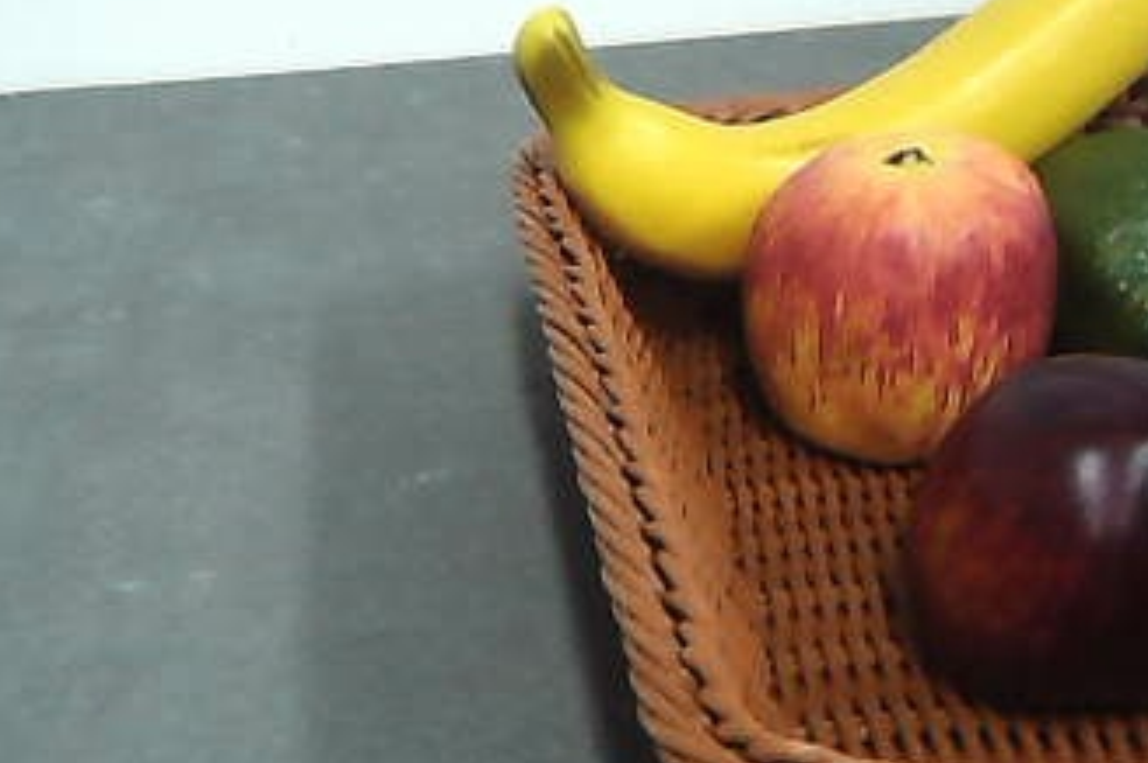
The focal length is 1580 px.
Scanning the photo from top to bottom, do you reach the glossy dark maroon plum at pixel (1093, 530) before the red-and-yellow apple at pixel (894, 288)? no
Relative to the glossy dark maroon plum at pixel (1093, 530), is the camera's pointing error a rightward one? no
